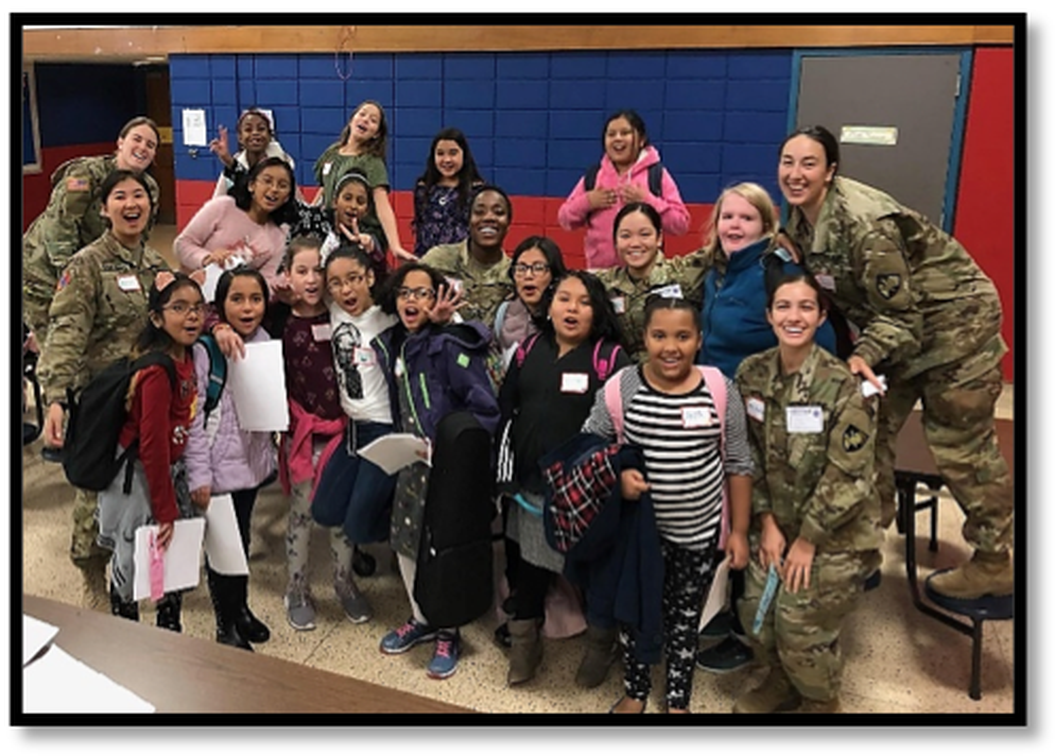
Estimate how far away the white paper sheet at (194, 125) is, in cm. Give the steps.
Opposite edges: (193, 108), (195, 146)
True size: about 28.8 cm
Size in the image = sqrt((195 - 193)^2 + (146 - 108)^2) = 38 px
Focal length: about 890 px
Distance = focal length * true size / size in the image = 890 * 28.8 / 38 = 674.5 cm
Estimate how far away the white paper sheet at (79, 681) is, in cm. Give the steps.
Opposite edges: (22, 708), (154, 707)
True size: about 22.9 cm
Size in the image = sqrt((154 - 22)^2 + (708 - 707)^2) = 132 px
Distance = focal length * true size / size in the image = 890 * 22.9 / 132 = 154.4 cm
